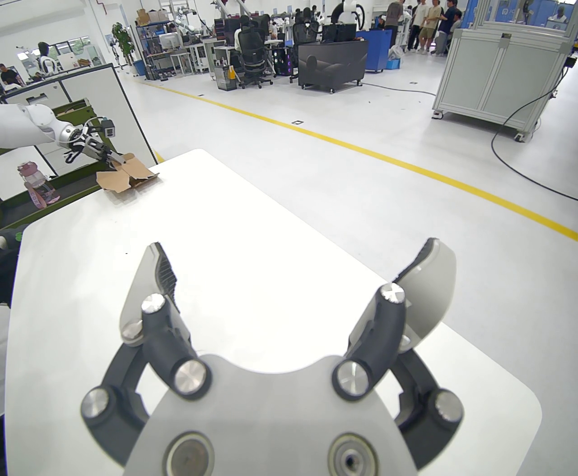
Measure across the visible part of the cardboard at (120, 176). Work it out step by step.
True size ≈ 13.1 cm
Endpoints: (101, 186), (143, 164)
Size in pixels = √((143 - 101)² + (186 - 164)²) = 47 px
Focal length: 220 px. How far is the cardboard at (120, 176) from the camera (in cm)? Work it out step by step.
Distance = focal length · true size / size in pixels = 220 · 13.1 / 47 = 61.3 cm
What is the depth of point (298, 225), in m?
0.468
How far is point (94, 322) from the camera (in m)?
0.349
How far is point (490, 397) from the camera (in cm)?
23.2
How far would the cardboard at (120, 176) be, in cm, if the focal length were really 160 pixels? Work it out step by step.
Distance = focal length · true size / size in pixels = 160 · 13.1 / 47 = 44.6 cm
